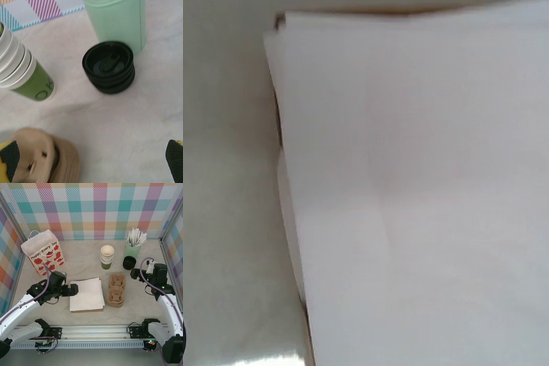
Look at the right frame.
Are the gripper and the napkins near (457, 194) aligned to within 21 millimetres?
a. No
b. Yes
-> a. No
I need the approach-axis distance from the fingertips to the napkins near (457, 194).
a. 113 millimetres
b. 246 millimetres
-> a. 113 millimetres
